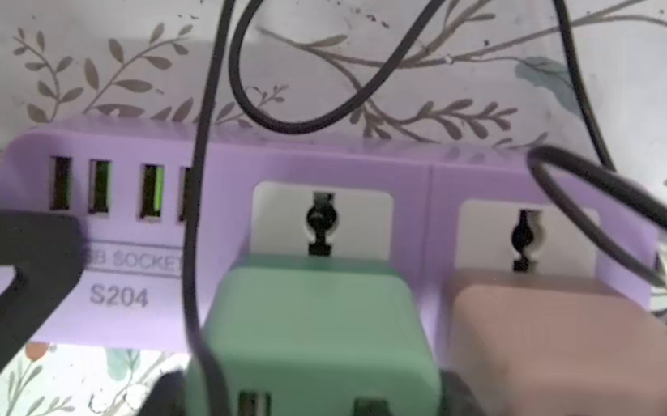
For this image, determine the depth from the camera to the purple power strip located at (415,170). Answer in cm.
13.2

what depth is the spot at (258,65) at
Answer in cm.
15.4

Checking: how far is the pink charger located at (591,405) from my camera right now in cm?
10.2

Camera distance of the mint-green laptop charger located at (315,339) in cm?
9.7

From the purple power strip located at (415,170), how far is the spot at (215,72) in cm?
6.4

